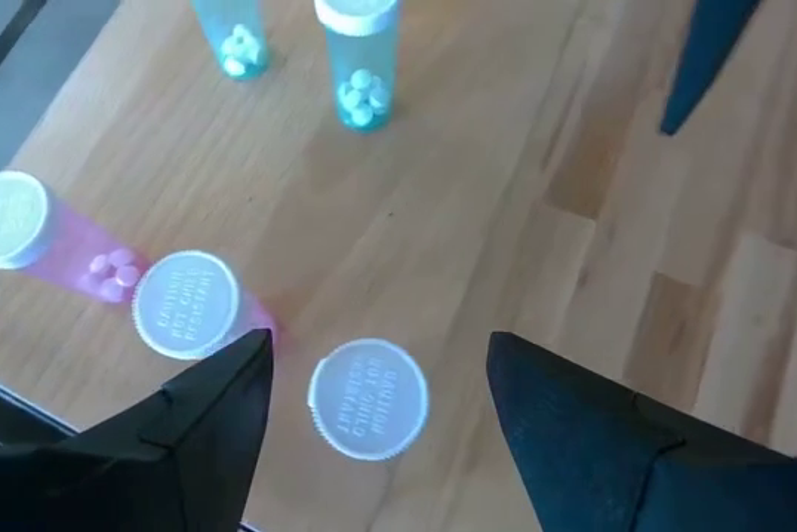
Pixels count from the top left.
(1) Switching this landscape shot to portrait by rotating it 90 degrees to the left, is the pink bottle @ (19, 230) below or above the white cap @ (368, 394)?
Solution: Below.
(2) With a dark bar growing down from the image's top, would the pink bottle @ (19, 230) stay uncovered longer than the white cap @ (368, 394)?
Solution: No.
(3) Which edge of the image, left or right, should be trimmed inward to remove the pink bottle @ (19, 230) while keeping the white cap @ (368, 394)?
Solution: Left.
